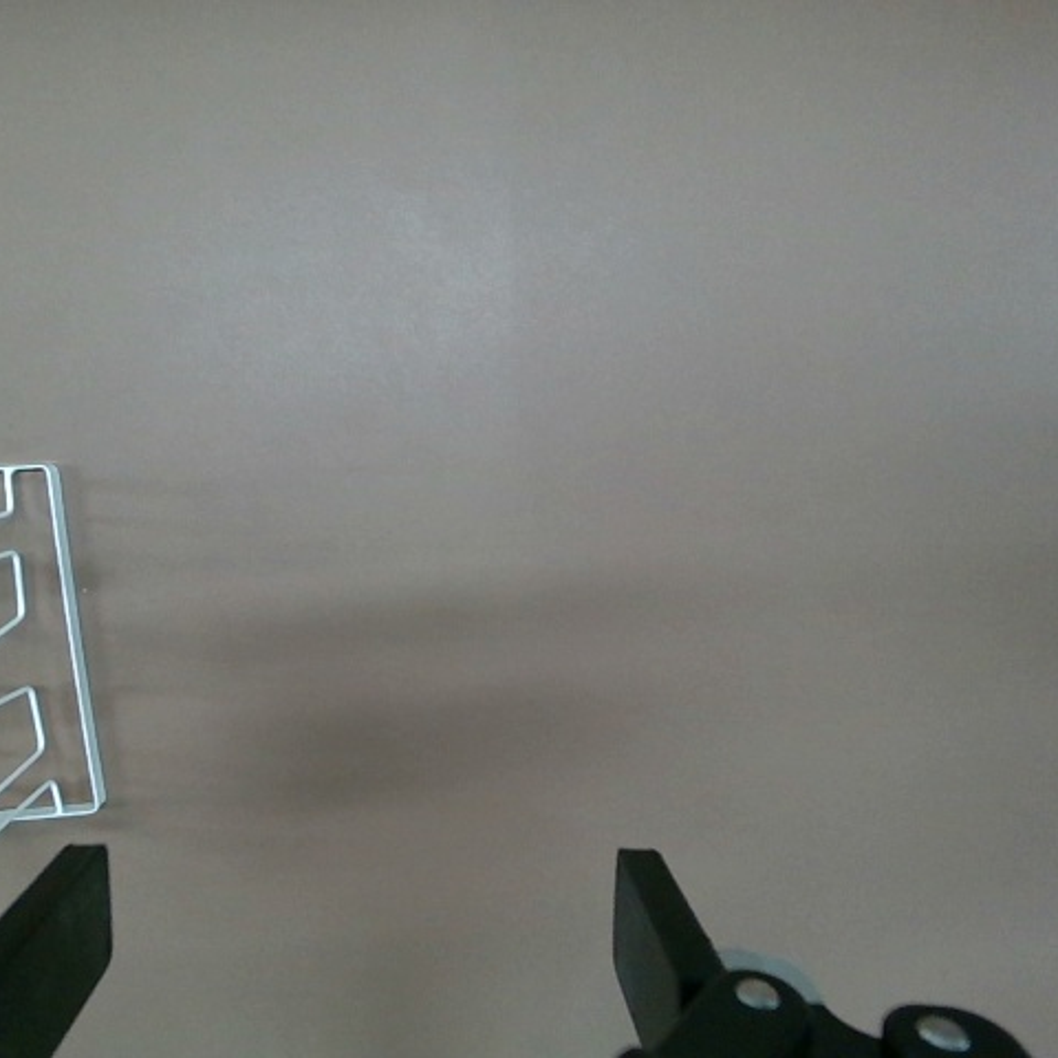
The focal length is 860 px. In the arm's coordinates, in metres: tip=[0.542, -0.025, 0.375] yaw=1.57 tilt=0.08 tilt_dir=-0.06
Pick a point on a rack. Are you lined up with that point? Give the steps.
Rack: pixel (69, 640)
Where the gripper would land: (407, 540)
Offset right in the picture ≈ -0.216 m
Offset up in the picture ≈ -0.060 m
Picture right, in the arm's axes = (cos(yaw), sin(yaw)) = (cos(1.57), sin(1.57)) = (0.001, 1.000)
Picture up, in the arm's axes = (-sin(yaw), cos(yaw)) = (-1.000, 0.001)
Move = offset right * picture right + offset up * picture up = -0.216 * (0.001, 1.000) + (-0.060) * (-1.000, 0.001) = (0.060, -0.216) m
Target = tip + move = (0.542, -0.025) + (0.060, -0.216) = (0.602, -0.241) m
Length of the move = sqrt(0.060^2 + (-0.216)^2) = 0.224 m
Lined up (within 0.02 m)? 0.224 >= 0.02, so no
